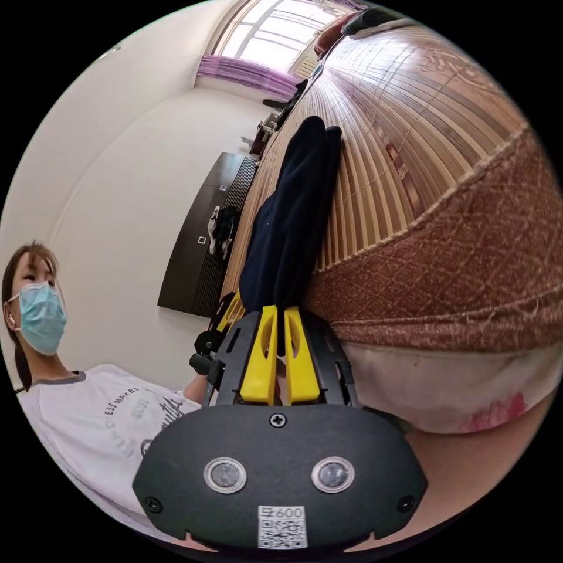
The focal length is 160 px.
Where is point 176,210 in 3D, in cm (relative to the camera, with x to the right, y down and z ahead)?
(-130.6, -96.4, 166.9)

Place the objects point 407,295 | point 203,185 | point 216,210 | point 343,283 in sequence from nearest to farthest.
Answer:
point 407,295 → point 343,283 → point 216,210 → point 203,185

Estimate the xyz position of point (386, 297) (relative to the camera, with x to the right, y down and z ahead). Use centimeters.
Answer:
(7.2, 0.6, 9.8)

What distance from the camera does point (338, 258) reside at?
0.489 feet

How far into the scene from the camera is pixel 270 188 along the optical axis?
1.880 feet

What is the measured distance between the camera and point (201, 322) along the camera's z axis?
169.3 cm

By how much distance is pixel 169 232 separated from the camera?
1.624 m

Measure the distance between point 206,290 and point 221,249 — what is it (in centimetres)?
48.7

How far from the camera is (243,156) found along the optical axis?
2.066m

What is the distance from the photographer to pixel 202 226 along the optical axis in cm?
174.5

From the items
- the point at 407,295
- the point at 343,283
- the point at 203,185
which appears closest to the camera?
the point at 407,295

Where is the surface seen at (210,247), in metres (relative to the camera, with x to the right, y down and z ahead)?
(-0.746, -0.428, 1.607)

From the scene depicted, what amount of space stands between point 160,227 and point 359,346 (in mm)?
2234

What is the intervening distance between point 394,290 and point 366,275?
28mm

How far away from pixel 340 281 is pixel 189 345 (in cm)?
192.4

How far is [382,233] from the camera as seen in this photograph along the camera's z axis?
4.22 inches

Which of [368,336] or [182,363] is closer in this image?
[368,336]

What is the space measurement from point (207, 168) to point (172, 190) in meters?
0.623

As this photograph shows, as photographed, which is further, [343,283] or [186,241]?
[186,241]

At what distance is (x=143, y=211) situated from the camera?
58.26 inches

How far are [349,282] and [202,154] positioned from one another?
2939 mm

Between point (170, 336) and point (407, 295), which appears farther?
point (170, 336)

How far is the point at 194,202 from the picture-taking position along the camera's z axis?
174.3cm
